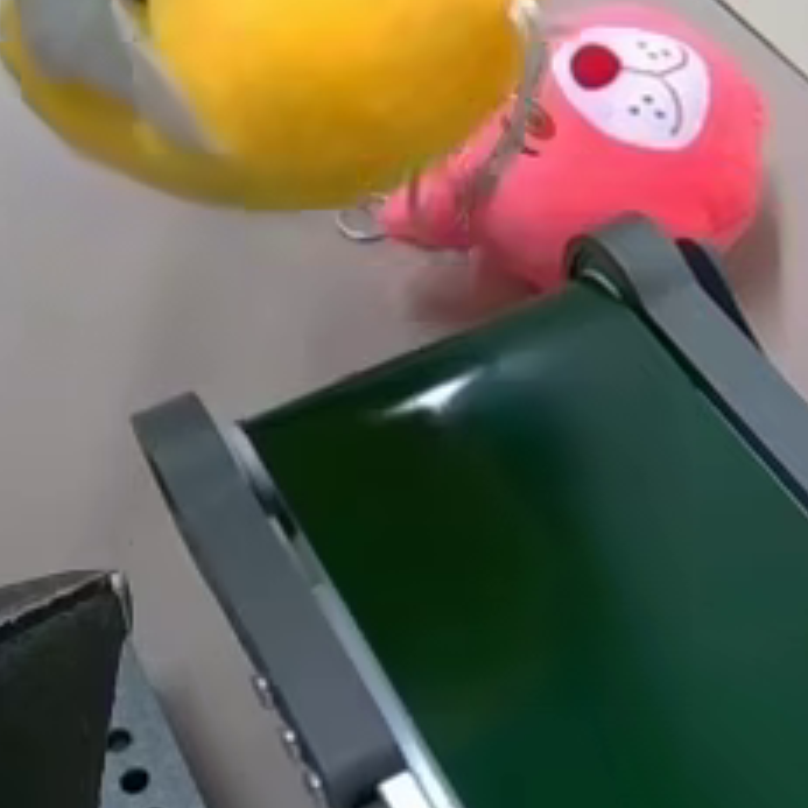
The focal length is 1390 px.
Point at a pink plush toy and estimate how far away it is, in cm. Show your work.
Position in the image: (645, 110)
Endpoints: (508, 272), (724, 52)
Apparent span = sqrt((724 - 508)^2 + (272 - 52)^2) = 308 px
True span: about 7.9 cm
Distance from the camera = focal length * true span / apparent span = 1390 * 7.9 / 308 = 35.7 cm
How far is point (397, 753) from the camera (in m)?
0.22
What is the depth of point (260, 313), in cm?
36.5
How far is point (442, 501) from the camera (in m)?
0.25
